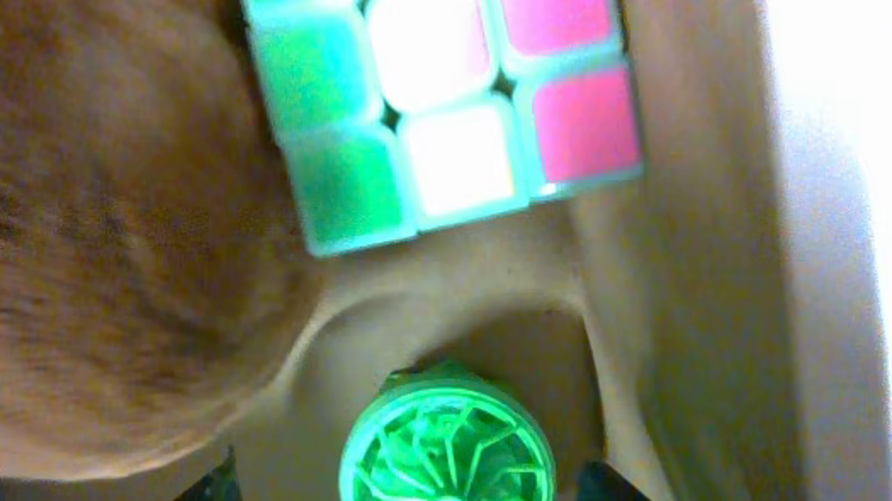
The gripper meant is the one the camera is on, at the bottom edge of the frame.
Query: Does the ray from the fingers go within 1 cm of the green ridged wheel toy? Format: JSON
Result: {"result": false}
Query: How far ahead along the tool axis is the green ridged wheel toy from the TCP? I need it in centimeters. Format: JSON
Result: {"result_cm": 2.6}
